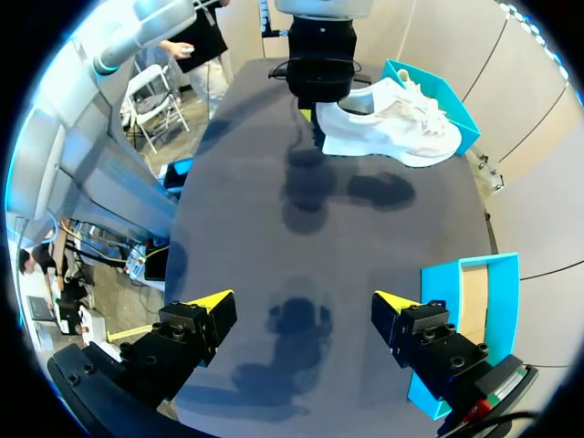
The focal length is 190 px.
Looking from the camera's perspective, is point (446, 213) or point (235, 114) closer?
point (446, 213)

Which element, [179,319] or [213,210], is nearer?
[179,319]

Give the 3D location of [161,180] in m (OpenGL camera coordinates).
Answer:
(-0.891, 0.275, -0.934)

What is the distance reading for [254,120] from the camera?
542 millimetres

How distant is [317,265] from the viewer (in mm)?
410

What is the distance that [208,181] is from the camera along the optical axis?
474 mm

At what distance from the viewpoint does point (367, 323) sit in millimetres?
369

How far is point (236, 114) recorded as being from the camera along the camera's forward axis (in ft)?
1.82

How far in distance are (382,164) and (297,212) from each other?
0.28m

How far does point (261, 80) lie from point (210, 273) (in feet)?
2.47

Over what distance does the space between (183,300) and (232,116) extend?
0.59 meters

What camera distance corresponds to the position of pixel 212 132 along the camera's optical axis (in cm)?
53.2

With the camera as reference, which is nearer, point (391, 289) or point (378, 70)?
point (391, 289)

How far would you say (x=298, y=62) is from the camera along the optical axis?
14.6cm

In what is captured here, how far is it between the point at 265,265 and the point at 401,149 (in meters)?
0.35

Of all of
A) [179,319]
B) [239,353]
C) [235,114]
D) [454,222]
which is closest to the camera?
[179,319]

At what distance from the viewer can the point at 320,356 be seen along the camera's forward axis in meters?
0.35

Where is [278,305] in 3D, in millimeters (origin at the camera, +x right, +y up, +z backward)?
(-56, -173, -383)

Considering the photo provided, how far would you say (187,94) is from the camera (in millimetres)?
1788

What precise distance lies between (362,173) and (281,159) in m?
0.22

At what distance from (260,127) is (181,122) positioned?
1816 mm

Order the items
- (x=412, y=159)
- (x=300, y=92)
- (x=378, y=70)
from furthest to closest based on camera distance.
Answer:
(x=378, y=70), (x=412, y=159), (x=300, y=92)

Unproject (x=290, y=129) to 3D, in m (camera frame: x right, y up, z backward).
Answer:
(-0.043, 0.287, -0.528)
